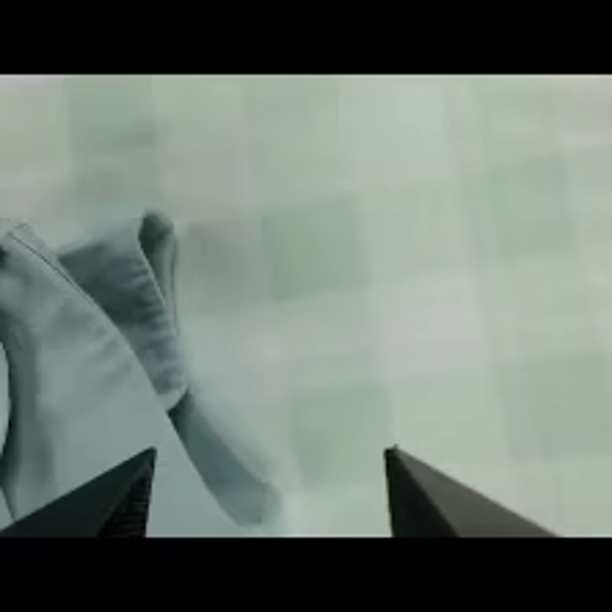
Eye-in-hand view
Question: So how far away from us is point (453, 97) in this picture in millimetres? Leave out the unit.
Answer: 281

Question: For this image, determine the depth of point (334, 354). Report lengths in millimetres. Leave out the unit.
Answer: 268

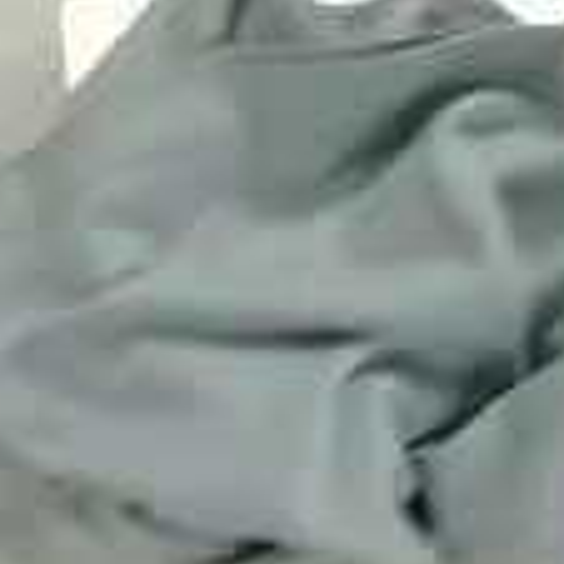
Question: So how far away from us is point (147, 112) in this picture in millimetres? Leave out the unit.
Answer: 430

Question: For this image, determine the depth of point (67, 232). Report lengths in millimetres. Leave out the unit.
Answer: 408

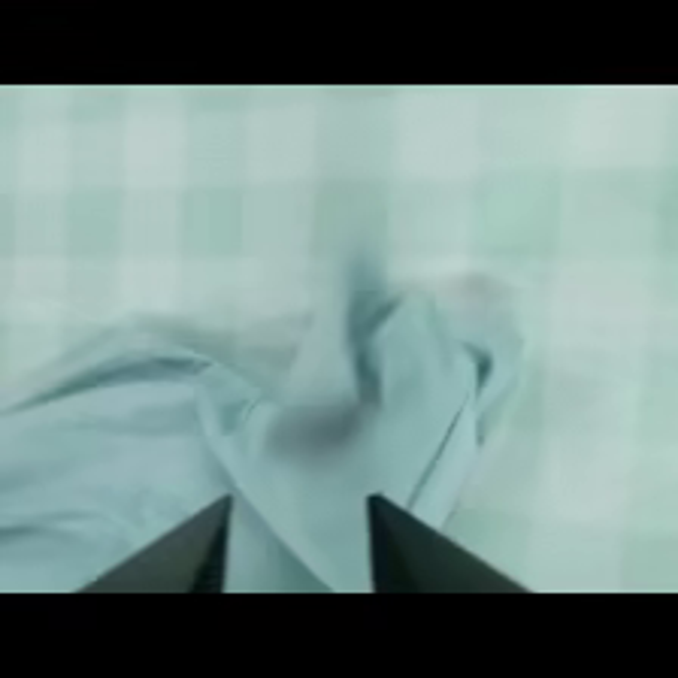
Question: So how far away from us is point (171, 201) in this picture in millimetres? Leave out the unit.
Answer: 390

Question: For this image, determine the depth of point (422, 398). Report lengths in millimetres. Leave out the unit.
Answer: 345

